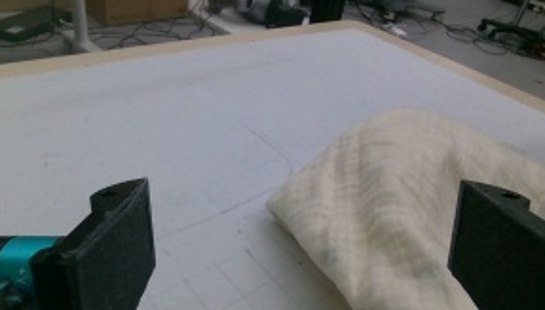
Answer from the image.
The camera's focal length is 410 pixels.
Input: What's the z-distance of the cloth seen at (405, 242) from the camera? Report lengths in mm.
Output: 187 millimetres.
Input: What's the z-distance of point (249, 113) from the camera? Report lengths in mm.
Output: 360 millimetres.
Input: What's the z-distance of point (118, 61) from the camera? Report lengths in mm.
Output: 406 millimetres.
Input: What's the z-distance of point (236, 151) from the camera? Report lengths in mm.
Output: 308 millimetres.
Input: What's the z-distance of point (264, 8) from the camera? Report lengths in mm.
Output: 2447 millimetres.
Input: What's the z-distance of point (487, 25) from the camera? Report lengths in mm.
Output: 3344 millimetres.
